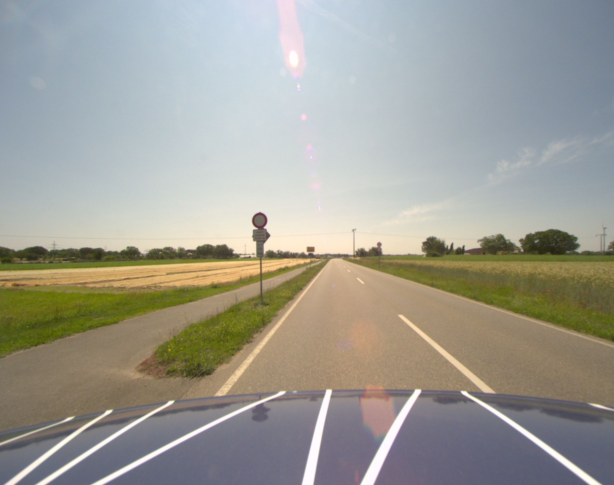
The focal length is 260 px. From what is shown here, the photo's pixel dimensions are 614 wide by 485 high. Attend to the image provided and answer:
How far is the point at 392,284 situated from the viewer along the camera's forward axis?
14.6m

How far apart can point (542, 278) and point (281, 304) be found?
9731 mm

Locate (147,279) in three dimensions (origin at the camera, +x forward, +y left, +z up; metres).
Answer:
(37.44, 21.36, -5.02)

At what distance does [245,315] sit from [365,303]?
13.2 ft

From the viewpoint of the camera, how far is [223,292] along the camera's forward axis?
15.7 m

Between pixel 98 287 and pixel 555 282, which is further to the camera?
pixel 98 287

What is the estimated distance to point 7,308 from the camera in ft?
62.4

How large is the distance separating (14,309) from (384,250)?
31881mm

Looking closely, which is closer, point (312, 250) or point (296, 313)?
point (296, 313)

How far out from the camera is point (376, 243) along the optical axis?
32.7m

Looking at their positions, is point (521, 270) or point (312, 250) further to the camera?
point (312, 250)

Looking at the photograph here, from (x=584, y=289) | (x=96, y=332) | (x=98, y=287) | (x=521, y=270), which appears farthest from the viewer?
(x=98, y=287)

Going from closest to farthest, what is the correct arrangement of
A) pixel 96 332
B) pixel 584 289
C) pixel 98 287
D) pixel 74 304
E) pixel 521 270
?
pixel 96 332 < pixel 584 289 < pixel 521 270 < pixel 74 304 < pixel 98 287

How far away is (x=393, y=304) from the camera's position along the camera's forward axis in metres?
8.62

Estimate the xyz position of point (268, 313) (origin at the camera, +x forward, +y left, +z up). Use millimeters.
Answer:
(7643, 1086, -2046)

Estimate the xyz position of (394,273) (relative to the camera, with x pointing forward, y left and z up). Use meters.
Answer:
(22.04, -7.64, -2.70)

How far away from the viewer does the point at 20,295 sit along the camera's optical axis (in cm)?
2276

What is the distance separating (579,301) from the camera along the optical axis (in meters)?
7.07

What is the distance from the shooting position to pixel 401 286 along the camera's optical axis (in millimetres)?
13533

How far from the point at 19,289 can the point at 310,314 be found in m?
32.3

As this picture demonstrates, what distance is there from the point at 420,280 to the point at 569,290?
314 inches

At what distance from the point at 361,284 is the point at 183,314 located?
927 cm

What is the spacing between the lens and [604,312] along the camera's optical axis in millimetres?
6451
